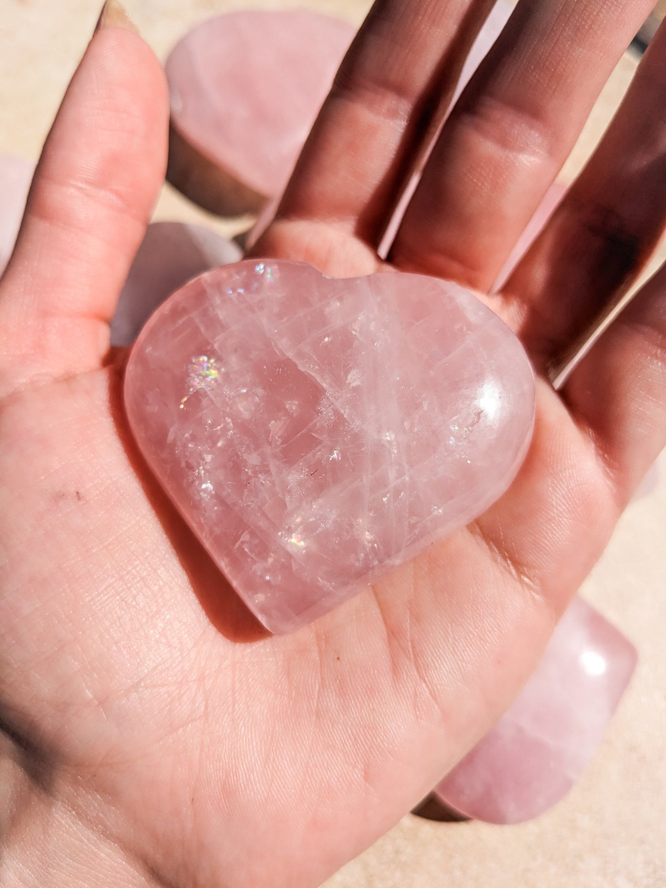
* **required jaw opening for the rose quartz heart @ <324, 424> (metres):** 0.060
* **line length the blurred rose quartz stone in background @ <547, 724> to the rose quartz heart @ <324, 424> (metres):** 0.082
